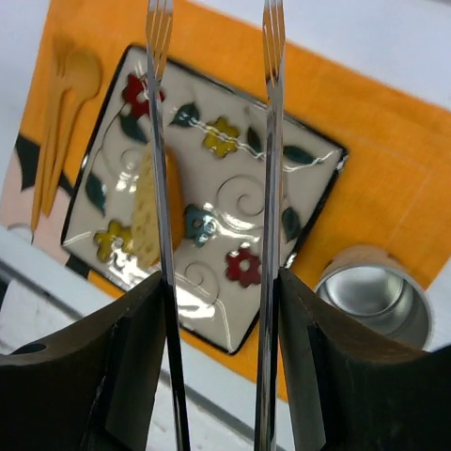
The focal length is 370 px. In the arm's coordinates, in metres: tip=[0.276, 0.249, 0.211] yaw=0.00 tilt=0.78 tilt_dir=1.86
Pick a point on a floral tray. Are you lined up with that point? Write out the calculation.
Floral tray: pixel (213, 122)
Spot straight below the gripper: (286, 225)
Gap right in the image ≈ -0.061 m
Gap up in the image ≈ 0.085 m
Image right, in the arm's axes = (cos(yaw), sin(yaw)) = (cos(0.00), sin(0.00)) = (1.000, 0.000)
Image up, in the arm's axes = (-sin(yaw), cos(yaw)) = (0.000, 1.000)
Move = gap right × image right + gap up × image up = -0.061 × (1.000, 0.000) + 0.085 × (0.000, 1.000) = (-0.061, 0.085) m
Target = tip + move = (0.276, 0.249) + (-0.061, 0.085) = (0.215, 0.334) m
Length of the move = √((-0.061)² + 0.085²) = 0.105 m
Lined up (within 0.02 m)? 0.105 ≥ 0.02, so no
